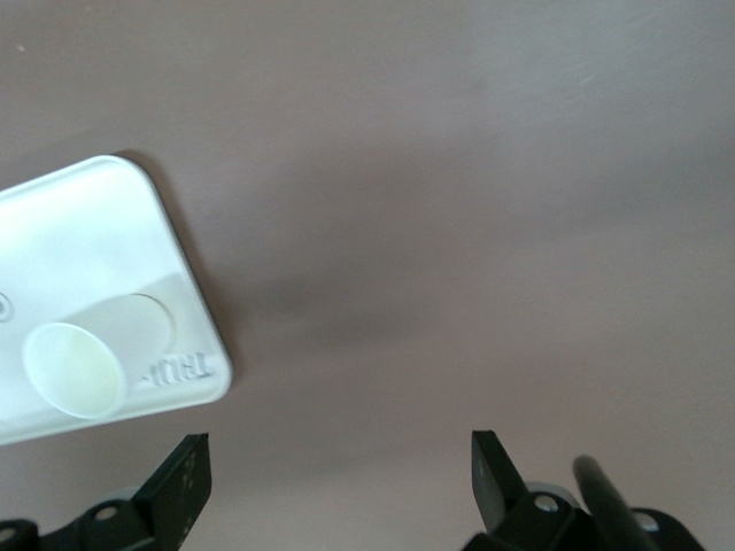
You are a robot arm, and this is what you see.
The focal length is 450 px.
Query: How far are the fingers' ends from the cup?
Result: 25.1 cm.
